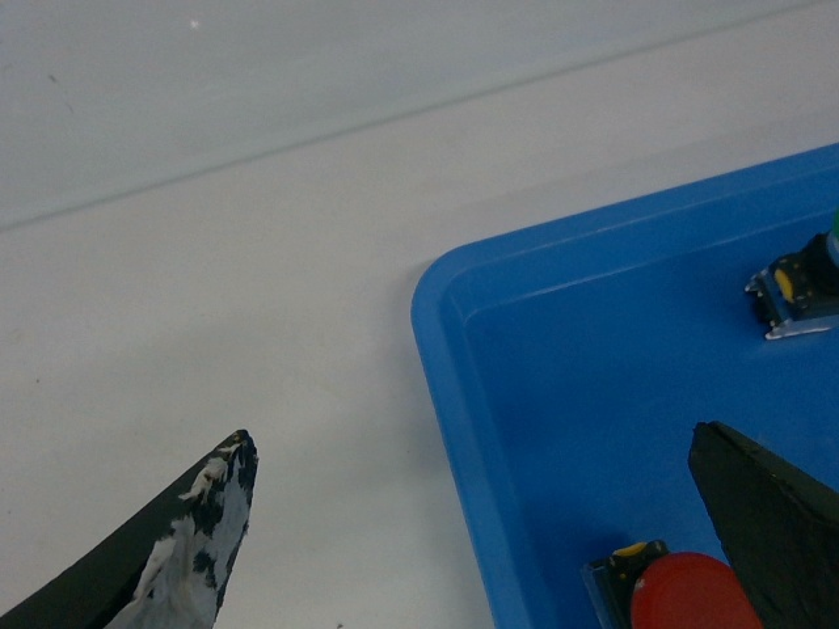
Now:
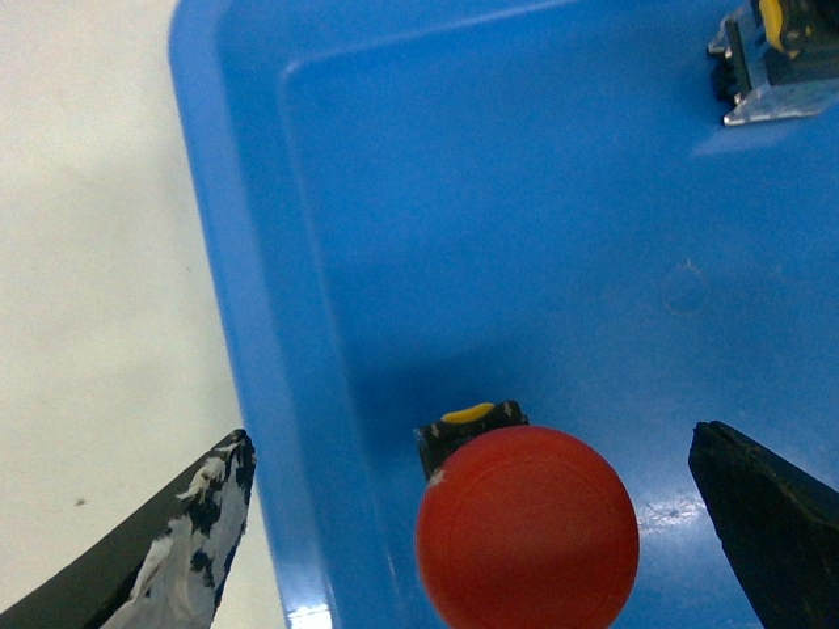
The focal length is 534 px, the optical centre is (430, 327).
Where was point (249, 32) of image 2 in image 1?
[450, 299]
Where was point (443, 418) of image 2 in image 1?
[615, 553]
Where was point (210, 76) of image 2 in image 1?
[435, 332]
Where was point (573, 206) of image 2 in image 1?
[669, 399]
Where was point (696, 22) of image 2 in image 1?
[734, 272]
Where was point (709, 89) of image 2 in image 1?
[752, 315]
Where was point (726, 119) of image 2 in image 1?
[768, 336]
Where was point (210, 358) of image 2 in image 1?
[426, 515]
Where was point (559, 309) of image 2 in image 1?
[670, 473]
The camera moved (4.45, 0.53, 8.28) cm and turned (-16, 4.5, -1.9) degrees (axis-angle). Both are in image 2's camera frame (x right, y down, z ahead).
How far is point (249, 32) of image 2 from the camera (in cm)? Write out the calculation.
Match in image 1: (450, 299)
Lens distortion: small
Without the rotation = (450, 299) rotated by (16, -4.5, 1.9) degrees = (411, 143)
Parallax in x = 411 - 249 = 162 px
Pixels from centre = 411 - 430 = -19 px
Depth = (focal length · move right - pixels from centre · move ahead) / parallax = (534 · 4.45 - (-19) · 8.28) / 162 = (2376.3 - (-157.32)) / 162 = 2533.62 / 162 = 15.6 cm
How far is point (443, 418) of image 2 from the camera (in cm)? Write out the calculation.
Match in image 1: (615, 553)
Lens distortion: small
Without the rotation = (615, 553) rotated by (16, -4.5, 1.9) degrees = (553, 394)
Parallax in x = 553 - 443 = 110 px
Pixels from centre = 553 - 430 = 123 px
Depth = (focal length · move right - pixels from centre · move ahead) / parallax = (534 · 4.45 - 123 · 8.28) / 110 = (2376.3 - 1018.44) / 110 = 1357.86 / 110 = 12.3 cm
